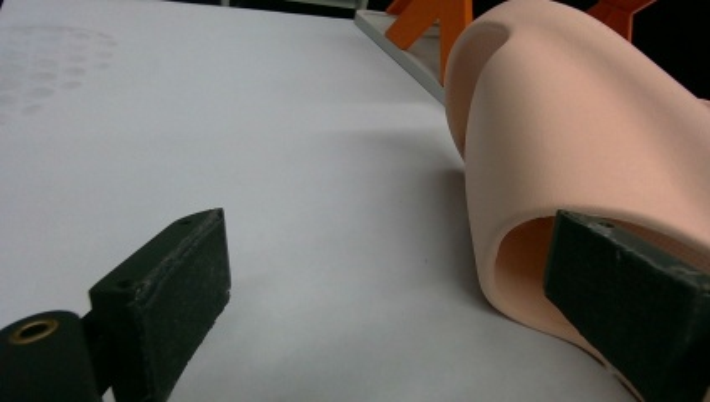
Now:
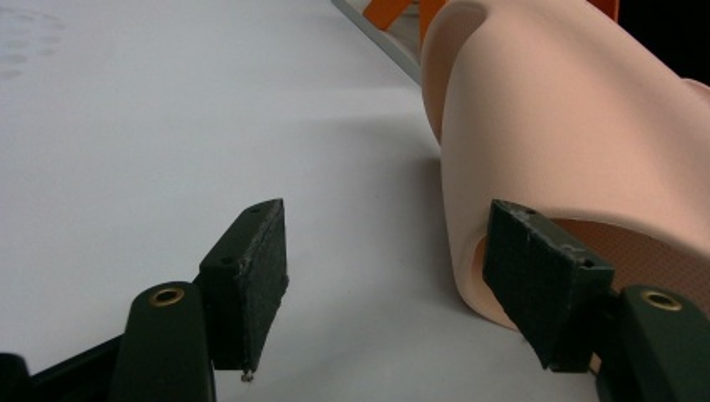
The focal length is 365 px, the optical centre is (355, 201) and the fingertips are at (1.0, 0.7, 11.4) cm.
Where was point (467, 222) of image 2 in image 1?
[491, 223]
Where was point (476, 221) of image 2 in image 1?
[499, 219]
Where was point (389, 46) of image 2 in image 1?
[410, 64]
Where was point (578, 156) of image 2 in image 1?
[593, 163]
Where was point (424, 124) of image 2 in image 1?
[445, 138]
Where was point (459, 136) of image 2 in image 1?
[482, 145]
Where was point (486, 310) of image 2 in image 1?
[510, 310]
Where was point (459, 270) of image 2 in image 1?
[482, 268]
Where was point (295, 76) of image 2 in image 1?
[321, 91]
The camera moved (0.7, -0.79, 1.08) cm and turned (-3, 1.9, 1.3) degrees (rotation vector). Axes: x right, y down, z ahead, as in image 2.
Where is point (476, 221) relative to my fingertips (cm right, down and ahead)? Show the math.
In image 1: (499, 219)
Lens distortion: small
Without the rotation = (499, 219) rotated by (3, -1.9, -1.3) degrees = (485, 197)
Parallax in y = 197 − 221 = -24 px
Pixels from centre = 197 − 201 = -4 px
Depth = (focal length × move down − pixels from centre × move ahead) ÷ parallax = (365 × (-0.79) − (-4) × 1.08) ÷ (-24) = (-288.35 − (-4.32)) ÷ (-24) = -284.03 ÷ (-24) = 11.8 cm
Right of the camera = (x − centre x) × depth ÷ focal length = (476 − 355) × 11.8 ÷ 365 = 3.9 cm
Down from the camera = (y − centre y) × depth ÷ focal length = (221 − 201) × 11.8 ÷ 365 = 0.6 cm
From the fingertips = (right, down, depth) − fingertips = (3.9, 0.6, 11.8) − (1.0, 0.7, 11.4) = (2.9, -0.1, 0.4) cm
Between the fingers? maybe
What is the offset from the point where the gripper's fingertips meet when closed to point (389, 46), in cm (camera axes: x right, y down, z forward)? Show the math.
In image 1: (410, 64)
Lens distortion: small
Without the rotation = (410, 64) rotated by (3, -1.9, -1.3) degrees = (395, 41)
Parallax in x = 395 − 389 = 6 px, too small to triangulate
Estimated depth ≈ 33.1 cm
Right of the camera = (x − centre x) × depth ÷ focal length = (389 − 355) × 33.1 ÷ 365 = 3.1 cm
Down from the camera = (y − centre y) × depth ÷ focal length = (46 − 201) × 33.1 ÷ 365 = -14.1 cm
From the fingertips = (right, down, depth) − fingertips = (3.1, -14.1, 33.1) − (1.0, 0.7, 11.4) = (2.1, -14.8, 21.7) cm
Between the fingers? no
